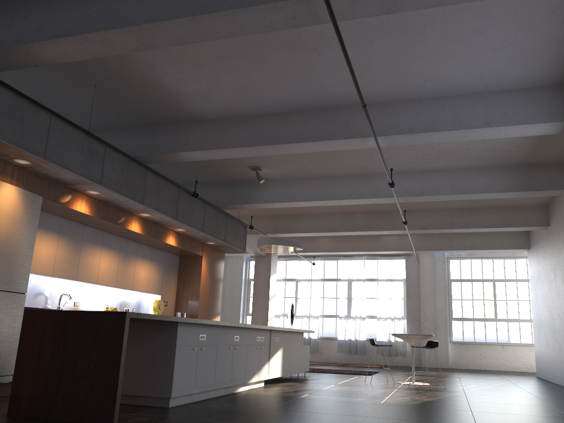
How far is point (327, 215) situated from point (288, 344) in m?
4.38

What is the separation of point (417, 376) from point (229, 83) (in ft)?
28.1

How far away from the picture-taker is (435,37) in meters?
5.22

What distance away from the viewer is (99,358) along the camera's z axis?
4.34 meters

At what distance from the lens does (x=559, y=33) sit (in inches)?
201

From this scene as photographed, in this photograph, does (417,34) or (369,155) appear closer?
(417,34)

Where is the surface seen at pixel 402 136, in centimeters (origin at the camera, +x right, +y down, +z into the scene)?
(134, -115, 655)

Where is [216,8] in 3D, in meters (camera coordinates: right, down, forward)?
(-0.74, -1.83, 4.18)

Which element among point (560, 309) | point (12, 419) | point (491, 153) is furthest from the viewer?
point (560, 309)

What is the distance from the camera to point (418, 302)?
16.9 meters

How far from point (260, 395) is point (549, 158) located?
6.24 metres

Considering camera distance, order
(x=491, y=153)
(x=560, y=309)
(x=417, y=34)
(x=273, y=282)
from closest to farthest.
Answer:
(x=417, y=34) → (x=491, y=153) → (x=560, y=309) → (x=273, y=282)

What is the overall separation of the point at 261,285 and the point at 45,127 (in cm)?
1051

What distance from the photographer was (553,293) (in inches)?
430

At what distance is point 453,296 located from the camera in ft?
55.6

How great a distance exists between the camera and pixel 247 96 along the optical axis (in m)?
6.65

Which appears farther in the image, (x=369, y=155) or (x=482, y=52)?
(x=369, y=155)

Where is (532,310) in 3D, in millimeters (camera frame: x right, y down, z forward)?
(6424, 2461, 13610)

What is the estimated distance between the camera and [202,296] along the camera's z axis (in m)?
10.4

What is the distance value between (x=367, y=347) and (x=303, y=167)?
9.70m

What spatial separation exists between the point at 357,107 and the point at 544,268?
7702 mm

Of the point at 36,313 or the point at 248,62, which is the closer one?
the point at 36,313

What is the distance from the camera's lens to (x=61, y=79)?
6.37 metres
